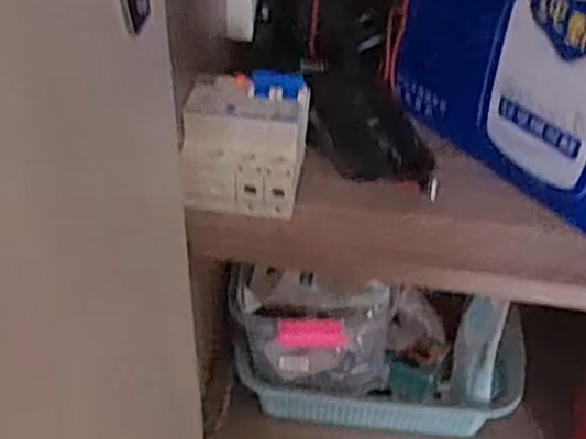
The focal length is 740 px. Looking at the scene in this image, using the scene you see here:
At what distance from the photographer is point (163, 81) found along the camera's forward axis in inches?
14.57

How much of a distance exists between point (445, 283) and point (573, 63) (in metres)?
0.149

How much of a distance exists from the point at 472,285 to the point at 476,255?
0.76 inches

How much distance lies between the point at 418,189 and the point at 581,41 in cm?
13.1

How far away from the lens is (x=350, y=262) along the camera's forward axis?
0.473 meters

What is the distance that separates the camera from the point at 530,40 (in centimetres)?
43.9

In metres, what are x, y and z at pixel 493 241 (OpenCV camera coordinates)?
(0.122, 0.014, 0.457)

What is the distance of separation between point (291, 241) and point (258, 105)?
0.291 feet

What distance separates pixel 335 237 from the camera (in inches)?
18.68

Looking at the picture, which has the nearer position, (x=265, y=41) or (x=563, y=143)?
(x=563, y=143)

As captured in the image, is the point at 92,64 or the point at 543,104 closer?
the point at 92,64

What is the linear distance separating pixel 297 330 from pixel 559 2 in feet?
1.017

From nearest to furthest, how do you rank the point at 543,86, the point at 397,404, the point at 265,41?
1. the point at 543,86
2. the point at 265,41
3. the point at 397,404

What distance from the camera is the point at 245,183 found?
461mm

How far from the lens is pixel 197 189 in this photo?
1.536ft

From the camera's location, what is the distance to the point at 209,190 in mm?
467

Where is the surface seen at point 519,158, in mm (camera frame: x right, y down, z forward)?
(148, -40, 489)

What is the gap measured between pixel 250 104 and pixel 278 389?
32.7 centimetres

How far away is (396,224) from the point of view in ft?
1.548

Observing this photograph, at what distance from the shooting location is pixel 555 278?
0.451m

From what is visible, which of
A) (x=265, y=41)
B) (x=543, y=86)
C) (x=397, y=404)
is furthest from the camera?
(x=397, y=404)

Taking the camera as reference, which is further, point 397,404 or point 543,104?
point 397,404

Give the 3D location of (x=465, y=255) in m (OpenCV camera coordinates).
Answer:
(0.106, 0.022, 0.459)
